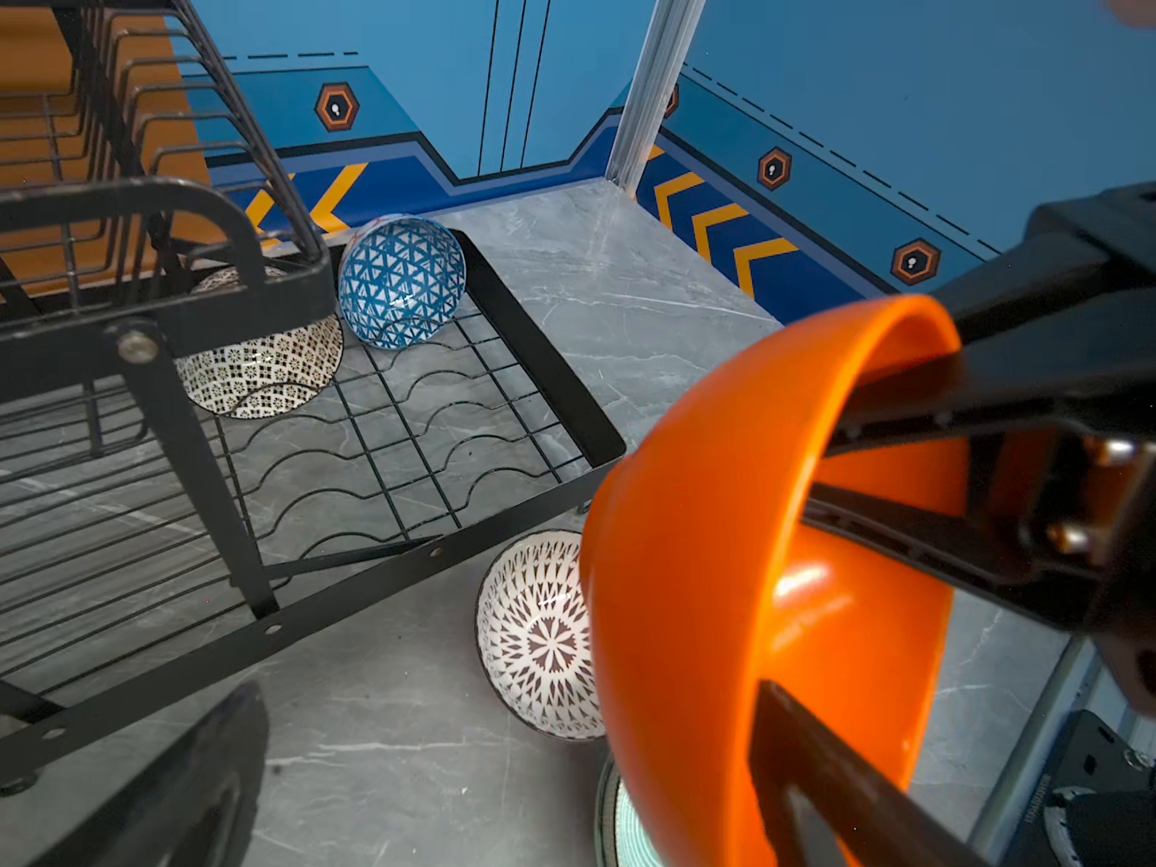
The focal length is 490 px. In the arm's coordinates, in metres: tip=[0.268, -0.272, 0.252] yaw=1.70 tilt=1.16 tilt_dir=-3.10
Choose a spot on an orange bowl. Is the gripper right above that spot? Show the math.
Orange bowl: pixel (733, 598)
Spot straight below the gripper: (424, 813)
Gap right in the image ≈ 0.018 m
Gap up in the image ≈ 0.002 m
Image right, in the arm's axes = (cos(yaw), sin(yaw)) = (cos(1.70), sin(1.70)) = (-0.129, 0.992)
Image up, in the arm's axes = (-sin(yaw), cos(yaw)) = (-0.992, -0.129)
Move = gap right × image right + gap up × image up = 0.018 × (-0.129, 0.992) + 0.002 × (-0.992, -0.129) = (-0.004, 0.018) m
Goal = tip + move = (0.268, -0.272) + (-0.004, 0.018) = (0.264, -0.254) m
Distance to move = √((-0.004)² + 0.018²) = 0.018 m
Lined up (within 0.02 m)? 0.018 < 0.02, so yes
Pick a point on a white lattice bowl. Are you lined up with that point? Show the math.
White lattice bowl: pixel (534, 616)
Spot straight below the gripper: (424, 813)
Gap right in the image ≈ 0.063 m
Gap up in the image ≈ 0.101 m
Image right, in the arm's axes = (cos(yaw), sin(yaw)) = (cos(1.70), sin(1.70)) = (-0.129, 0.992)
Image up, in the arm's axes = (-sin(yaw), cos(yaw)) = (-0.992, -0.129)
Move = gap right × image right + gap up × image up = 0.063 × (-0.129, 0.992) + 0.101 × (-0.992, -0.129) = (-0.108, 0.049) m
Goal = tip + move = (0.268, -0.272) + (-0.108, 0.049) = (0.160, -0.223) m
Distance to move = √((-0.108)² + 0.049²) = 0.119 m
Lined up (within 0.02 m)? 0.119 ≥ 0.02, so no
